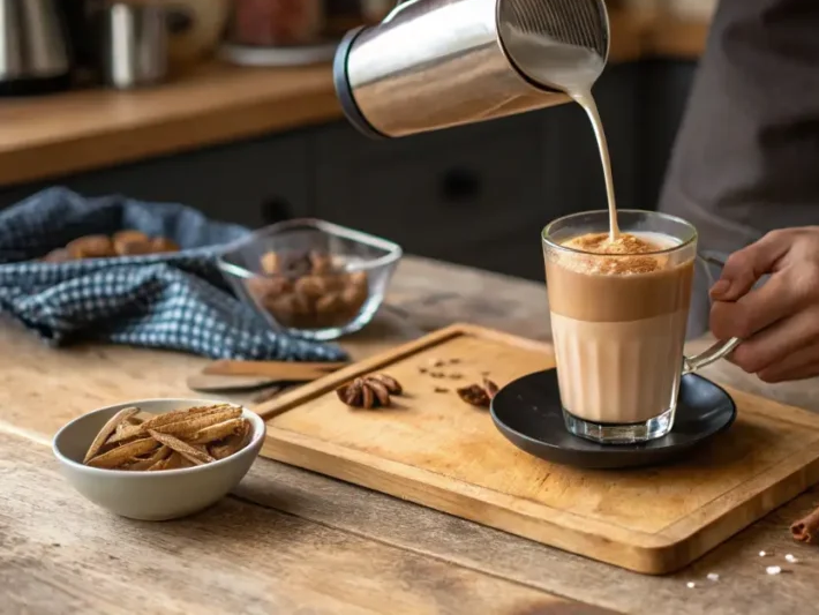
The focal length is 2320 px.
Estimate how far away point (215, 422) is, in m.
1.249
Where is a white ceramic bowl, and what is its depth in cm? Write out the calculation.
Location: (152, 484)
Endpoints: (58, 460), (249, 467)
Size in pixels = sqrt((249 - 58)**2 + (467 - 460)**2) = 191 px
True size ~ 9.9 cm
Depth = focal length * true size / size in pixels = 2320 * 9.9 / 191 = 120.3 cm
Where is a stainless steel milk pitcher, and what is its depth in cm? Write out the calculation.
Location: (475, 45)
Endpoints: (338, 95), (602, 1)
Size in pixels = sqrt((602 - 338)**2 + (95 - 1)**2) = 280 px
True size ~ 15.9 cm
Depth = focal length * true size / size in pixels = 2320 * 15.9 / 280 = 131.7 cm
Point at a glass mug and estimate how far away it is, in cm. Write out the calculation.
Location: (622, 325)
Endpoints: (622, 210), (624, 441)
Size in pixels = sqrt((624 - 622)**2 + (441 - 210)**2) = 231 px
True size ~ 12.8 cm
Depth = focal length * true size / size in pixels = 2320 * 12.8 / 231 = 128.6 cm
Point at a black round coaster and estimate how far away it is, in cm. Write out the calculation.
Location: (557, 445)
Endpoints: (494, 421), (730, 424)
Size in pixels = sqrt((730 - 494)**2 + (424 - 421)**2) = 236 px
True size ~ 13.2 cm
Depth = focal length * true size / size in pixels = 2320 * 13.2 / 236 = 129.8 cm
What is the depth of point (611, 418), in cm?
128.6
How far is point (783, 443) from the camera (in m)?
1.298
